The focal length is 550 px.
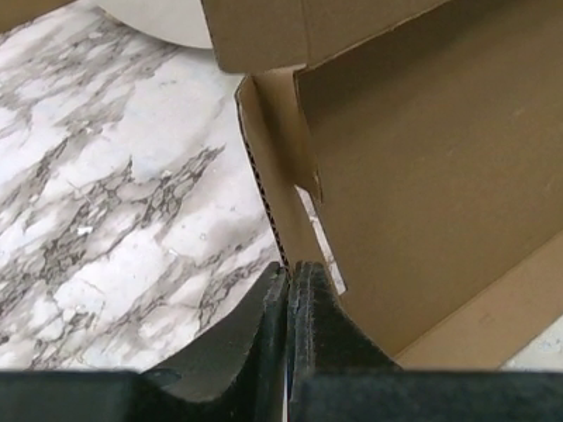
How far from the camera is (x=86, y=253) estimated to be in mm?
300

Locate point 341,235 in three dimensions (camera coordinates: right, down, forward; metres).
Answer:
(0.021, 0.009, 0.192)

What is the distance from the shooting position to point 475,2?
7.68 inches

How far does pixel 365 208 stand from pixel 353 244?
0.043 feet

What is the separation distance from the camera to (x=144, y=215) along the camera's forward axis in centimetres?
31.1

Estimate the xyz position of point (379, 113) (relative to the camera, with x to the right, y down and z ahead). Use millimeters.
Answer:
(34, -34, 188)

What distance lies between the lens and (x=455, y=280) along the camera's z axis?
22.0 centimetres

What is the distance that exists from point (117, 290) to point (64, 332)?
0.101 feet

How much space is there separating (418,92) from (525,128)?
0.060 meters

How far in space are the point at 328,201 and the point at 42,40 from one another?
363 millimetres

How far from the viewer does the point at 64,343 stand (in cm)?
26.7

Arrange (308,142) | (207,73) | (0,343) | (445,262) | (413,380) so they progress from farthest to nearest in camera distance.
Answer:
(207,73), (0,343), (445,262), (308,142), (413,380)

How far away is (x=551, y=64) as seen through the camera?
0.726 ft

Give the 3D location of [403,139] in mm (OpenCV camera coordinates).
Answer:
(44, -26, 196)

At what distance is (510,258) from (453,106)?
7.4cm

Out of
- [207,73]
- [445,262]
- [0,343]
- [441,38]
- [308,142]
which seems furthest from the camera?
[207,73]

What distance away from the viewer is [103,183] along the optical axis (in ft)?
1.093

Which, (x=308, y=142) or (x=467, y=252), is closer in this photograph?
(x=308, y=142)

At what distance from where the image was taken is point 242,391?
6.7 centimetres

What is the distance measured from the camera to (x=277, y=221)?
16.1cm

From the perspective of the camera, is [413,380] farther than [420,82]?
No

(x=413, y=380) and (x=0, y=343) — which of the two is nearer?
(x=413, y=380)

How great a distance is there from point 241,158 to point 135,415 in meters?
0.298
